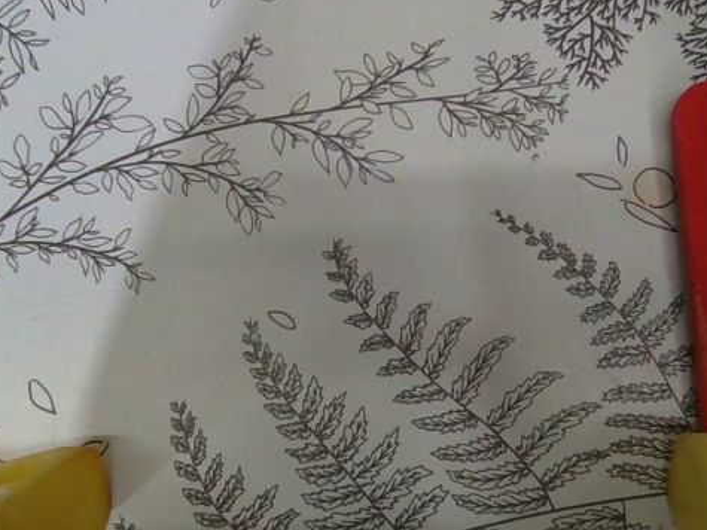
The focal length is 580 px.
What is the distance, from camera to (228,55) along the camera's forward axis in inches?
4.11

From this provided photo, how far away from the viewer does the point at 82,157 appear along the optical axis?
0.341 ft

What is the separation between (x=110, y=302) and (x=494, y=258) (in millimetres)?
66

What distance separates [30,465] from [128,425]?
16mm

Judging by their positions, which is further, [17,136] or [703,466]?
[17,136]

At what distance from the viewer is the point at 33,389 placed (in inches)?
3.95

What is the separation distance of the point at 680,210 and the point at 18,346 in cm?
11.6

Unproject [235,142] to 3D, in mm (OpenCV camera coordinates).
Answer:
(-21, -22, 103)

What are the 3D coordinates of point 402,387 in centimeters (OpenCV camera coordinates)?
(0.8, 2.0, 9.7)

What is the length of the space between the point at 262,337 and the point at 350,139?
0.037 m

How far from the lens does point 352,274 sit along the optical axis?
3.91 inches

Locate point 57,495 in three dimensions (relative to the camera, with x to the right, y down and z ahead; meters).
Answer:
(-0.042, 0.032, 0.083)

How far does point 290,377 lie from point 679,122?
0.079 m

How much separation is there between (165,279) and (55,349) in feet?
0.073

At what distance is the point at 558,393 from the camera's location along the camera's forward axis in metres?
0.096

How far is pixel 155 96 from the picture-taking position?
0.343 feet

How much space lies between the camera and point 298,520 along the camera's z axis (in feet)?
0.314

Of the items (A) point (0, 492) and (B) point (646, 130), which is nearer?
(A) point (0, 492)

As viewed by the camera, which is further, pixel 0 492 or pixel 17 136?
pixel 17 136

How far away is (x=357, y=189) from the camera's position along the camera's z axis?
0.331 feet

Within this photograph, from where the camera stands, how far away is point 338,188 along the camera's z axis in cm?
10.1
